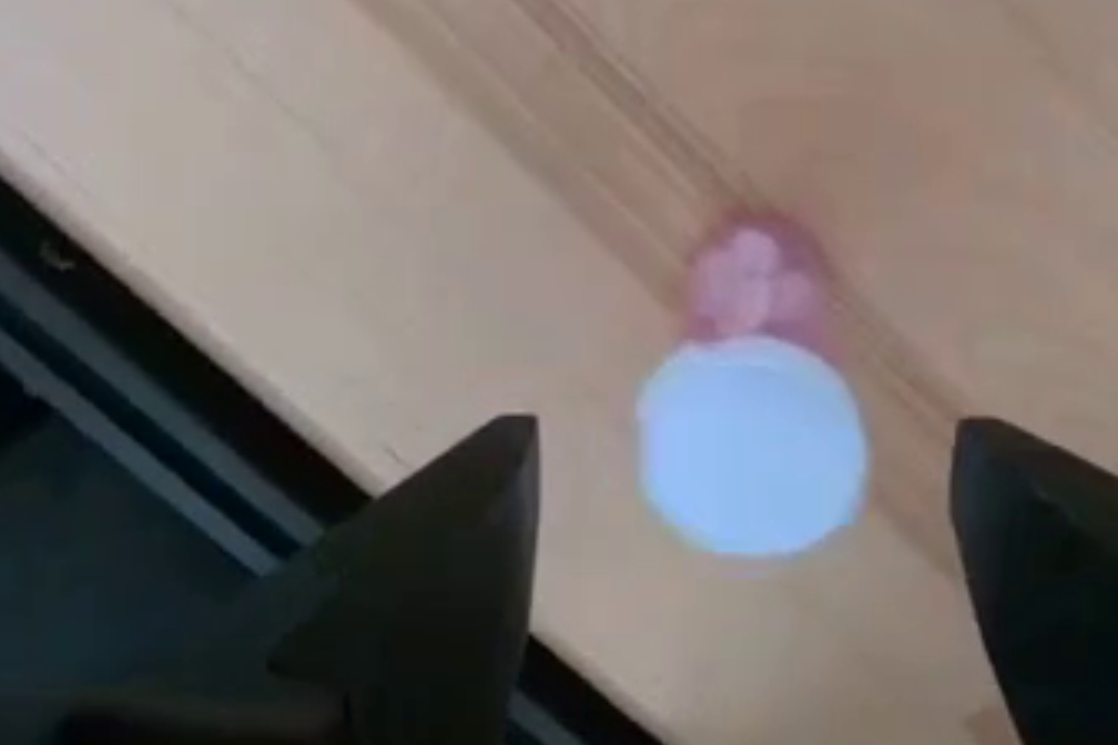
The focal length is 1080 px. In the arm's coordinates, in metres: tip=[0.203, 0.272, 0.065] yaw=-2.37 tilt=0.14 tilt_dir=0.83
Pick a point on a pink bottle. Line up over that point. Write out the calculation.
Pink bottle: pixel (750, 414)
Where the gripper would land: (770, 398)
Error right in the image ≈ -0.002 m
Error up in the image ≈ -0.002 m
Image right, in the arm's axes = (cos(yaw), sin(yaw)) = (cos(-2.37), sin(-2.37)) = (-0.717, -0.697)
Image up, in the arm's axes = (-sin(yaw), cos(yaw)) = (0.697, -0.717)
Move = error right × image right + error up × image up = -0.002 × (-0.717, -0.697) + (-0.002) × (0.697, -0.717) = (0.000, 0.003) m
Target = tip + move = (0.203, 0.272) + (0.000, 0.003) = (0.203, 0.275) m
Distance to move = √(0.000² + 0.003²) = 0.003 m
Already lined up (within 0.02 m)? 0.003 < 0.02, so yes
